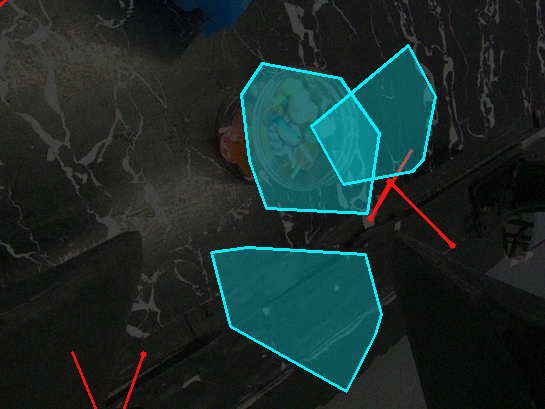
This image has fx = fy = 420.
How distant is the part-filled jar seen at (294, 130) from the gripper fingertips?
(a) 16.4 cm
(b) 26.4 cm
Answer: a
